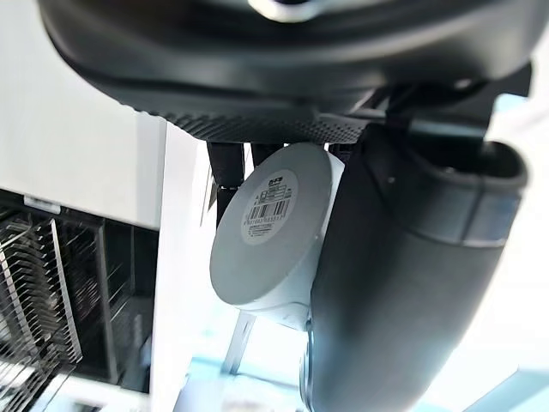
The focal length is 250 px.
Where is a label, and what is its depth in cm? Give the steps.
Pixel: (269, 208)
Endpoints: (251, 244), (288, 170)
Apparent span = sqrt((288 - 251)**2 + (244 - 170)**2) = 83 px
Actual span ~ 3.1 cm
Depth = focal length * actual span / apparent span = 250 * 3.1 / 83 = 9.3 cm
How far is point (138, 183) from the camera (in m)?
0.396
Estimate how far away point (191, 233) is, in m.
0.429
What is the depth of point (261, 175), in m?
0.113
